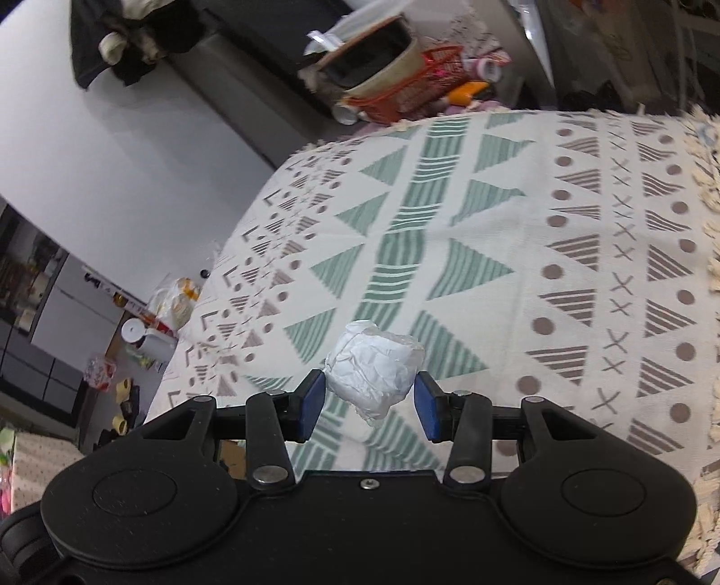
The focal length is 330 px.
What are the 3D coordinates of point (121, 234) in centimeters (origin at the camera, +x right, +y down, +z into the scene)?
(-100.9, -25.1, 107.7)

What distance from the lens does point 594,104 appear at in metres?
0.527

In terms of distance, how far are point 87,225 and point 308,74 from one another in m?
1.069

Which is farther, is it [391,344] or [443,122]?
[443,122]

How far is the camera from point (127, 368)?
1721mm

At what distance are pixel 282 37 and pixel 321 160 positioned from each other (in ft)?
0.953

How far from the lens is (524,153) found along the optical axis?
0.994 ft

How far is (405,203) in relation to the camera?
1.227 ft

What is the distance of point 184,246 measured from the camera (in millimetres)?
1307

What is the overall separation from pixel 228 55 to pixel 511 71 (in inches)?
22.34

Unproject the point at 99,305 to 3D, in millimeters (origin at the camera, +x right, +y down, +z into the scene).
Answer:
(-1972, 68, 1860)

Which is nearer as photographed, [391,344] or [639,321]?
[391,344]

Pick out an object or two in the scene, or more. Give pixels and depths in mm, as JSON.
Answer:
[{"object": "crumpled white wad", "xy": [376, 369], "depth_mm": 127}, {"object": "patterned cloth", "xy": [518, 252], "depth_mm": 259}]

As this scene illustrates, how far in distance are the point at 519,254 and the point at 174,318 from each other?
126.4 cm

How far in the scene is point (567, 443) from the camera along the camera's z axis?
6.1 cm

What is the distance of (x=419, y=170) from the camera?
15.33 inches

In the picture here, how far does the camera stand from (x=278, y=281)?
44.2cm

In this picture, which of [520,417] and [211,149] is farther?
[211,149]
